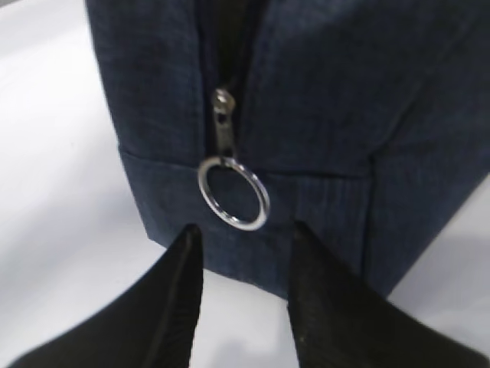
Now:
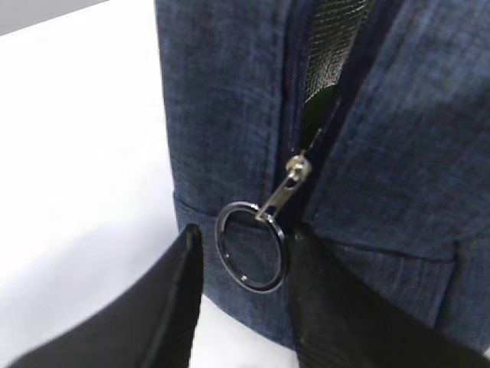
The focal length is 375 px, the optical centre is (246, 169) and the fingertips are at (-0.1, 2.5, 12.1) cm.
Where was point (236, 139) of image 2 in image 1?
[166, 82]
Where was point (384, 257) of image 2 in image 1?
[311, 180]
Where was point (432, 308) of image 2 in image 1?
[359, 222]
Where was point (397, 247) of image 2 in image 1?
[319, 167]
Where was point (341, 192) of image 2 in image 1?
[263, 121]
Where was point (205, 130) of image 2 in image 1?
[136, 76]
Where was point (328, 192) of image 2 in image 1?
[252, 122]
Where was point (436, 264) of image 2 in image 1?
[355, 181]
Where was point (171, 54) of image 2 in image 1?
[98, 5]
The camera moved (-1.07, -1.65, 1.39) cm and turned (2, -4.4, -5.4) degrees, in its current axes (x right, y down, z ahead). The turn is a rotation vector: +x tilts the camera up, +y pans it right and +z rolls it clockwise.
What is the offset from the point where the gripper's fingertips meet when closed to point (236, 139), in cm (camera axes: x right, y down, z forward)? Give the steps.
Same point in image 1: (166, 82)
Lens distortion: small
Corrected for the turn = (166, 82) rotated by (-2, 4.4, 5.4) degrees = (204, 91)
Shift in y = 91 - 139 = -48 px
Pixels from centre = 91 - 169 = -78 px
Depth = (focal length · move down - pixels from centre · move ahead) / shift = (375 · (-1.65) - (-78) · 1.39) / (-48) = (-618.75 - (-108.42)) / (-48) = -510.33 / (-48) = 10.6 cm
Right of the camera = (x - centre x) · depth / focal length = (236 - 246) · 10.6 / 375 = -0.3 cm
Down from the camera = (y - centre y) · depth / focal length = (139 - 169) · 10.6 / 375 = -0.8 cm
Offset = (right, down, depth) - fingertips = (-0.3, -0.8, 10.6) - (-0.1, 2.5, 12.1) = (-0.2, -3.3, -1.5) cm
Between the fingers? no
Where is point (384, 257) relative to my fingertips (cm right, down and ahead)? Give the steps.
Same point in image 1: (311, 180)
Lens distortion: small
Corrected for the turn = (311, 180) rotated by (-2, 4.4, 5.4) degrees = (339, 201)
Shift in y = 201 - 257 = -56 px
Pixels from centre = 201 - 169 = 32 px
Depth = (focal length · move down - pixels from centre · move ahead) / shift = (375 · (-1.65) - 32 · 1.39) / (-56) = (-618.75 - 44.48) / (-56) = -663.23 / (-56) = 11.8 cm
Right of the camera = (x - centre x) · depth / focal length = (384 - 246) · 11.8 / 375 = 4.3 cm
Down from the camera = (y - centre y) · depth / focal length = (257 - 169) · 11.8 / 375 = 2.8 cm
Offset = (right, down, depth) - fingertips = (4.3, 2.8, 11.8) - (-0.1, 2.5, 12.1) = (4.4, 0.3, -0.3) cm
Between the fingers? maybe
